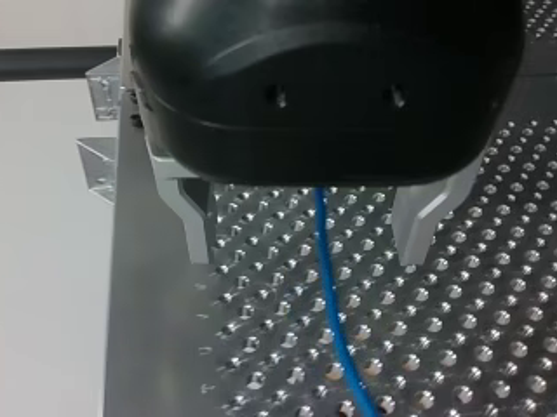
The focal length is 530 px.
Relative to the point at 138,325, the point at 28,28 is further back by two hundred forty-two millimetres.
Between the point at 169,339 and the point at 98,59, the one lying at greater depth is the point at 98,59.
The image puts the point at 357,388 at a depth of two hundred fifty-two millimetres.
